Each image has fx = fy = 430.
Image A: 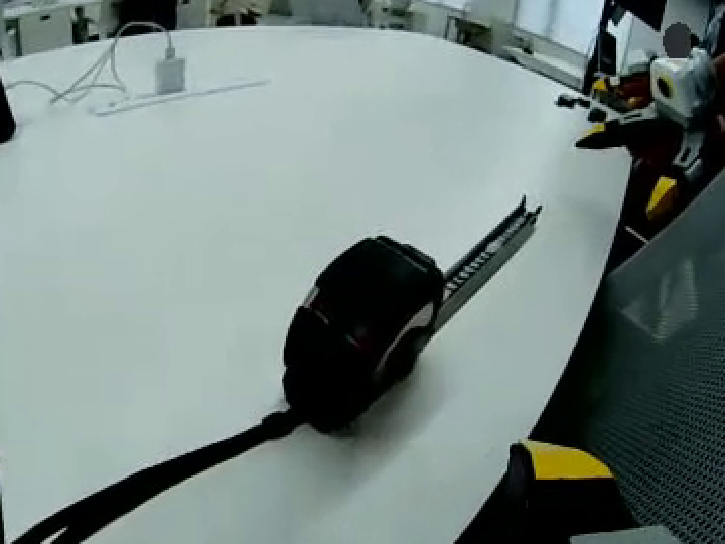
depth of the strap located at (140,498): 6 inches.
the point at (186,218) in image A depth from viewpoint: 13 inches.
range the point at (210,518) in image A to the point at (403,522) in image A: 3 inches.
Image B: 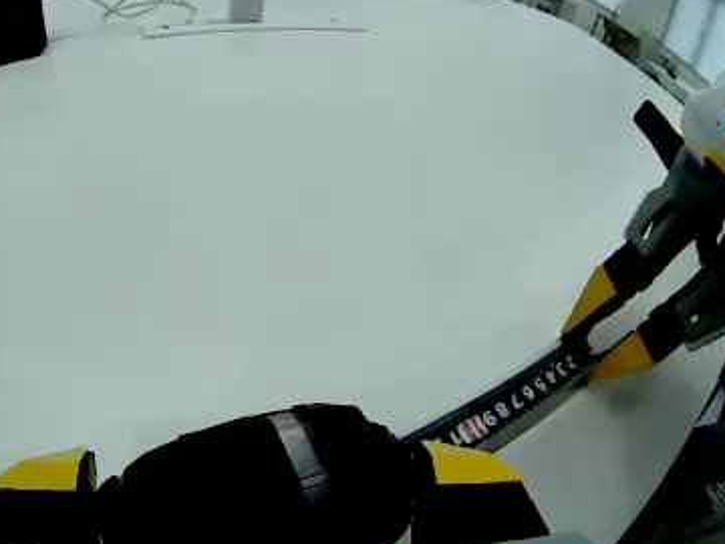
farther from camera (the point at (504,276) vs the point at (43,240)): The point at (504,276).
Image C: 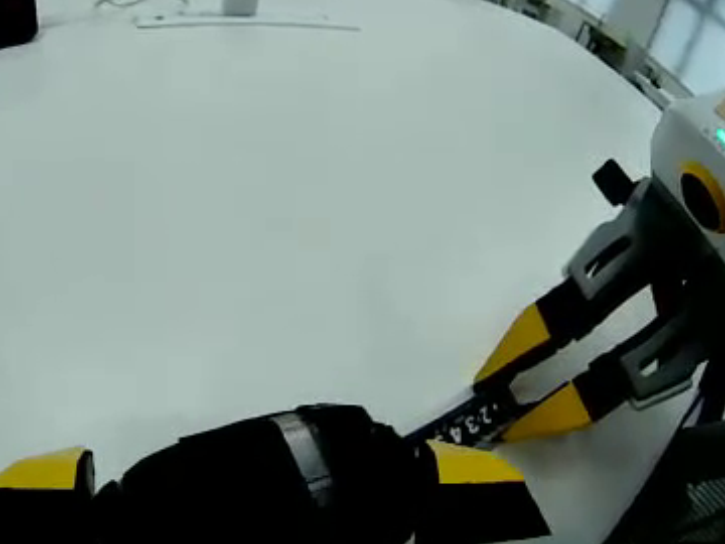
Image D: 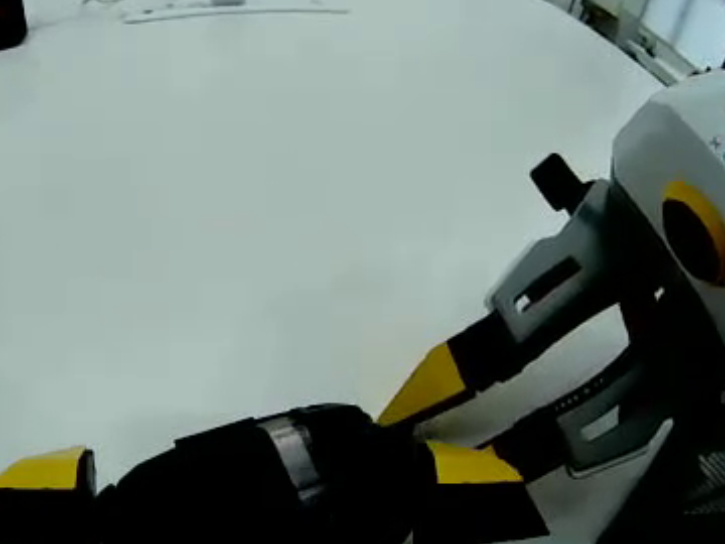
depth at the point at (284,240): 9 inches.
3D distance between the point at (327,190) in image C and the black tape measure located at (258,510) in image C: 9 inches.
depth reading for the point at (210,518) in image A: 6 inches.
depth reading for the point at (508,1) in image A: 173 inches.
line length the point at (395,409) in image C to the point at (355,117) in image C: 10 inches.
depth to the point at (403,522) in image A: 7 inches.
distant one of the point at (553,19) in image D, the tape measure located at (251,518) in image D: The point at (553,19) in image D.
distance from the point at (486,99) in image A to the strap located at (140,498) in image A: 37 inches.
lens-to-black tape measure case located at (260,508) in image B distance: 3 inches.
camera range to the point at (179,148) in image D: 10 inches.
